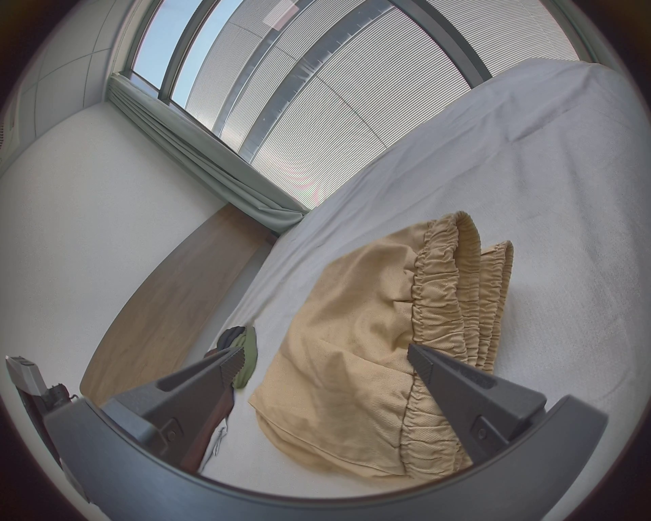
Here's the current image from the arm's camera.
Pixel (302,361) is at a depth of 13.8 centimetres.
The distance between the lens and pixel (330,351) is 11.7 centimetres.
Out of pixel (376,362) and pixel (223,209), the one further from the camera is pixel (223,209).
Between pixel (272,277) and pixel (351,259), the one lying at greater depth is pixel (272,277).
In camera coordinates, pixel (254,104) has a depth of 79.9 centimetres.
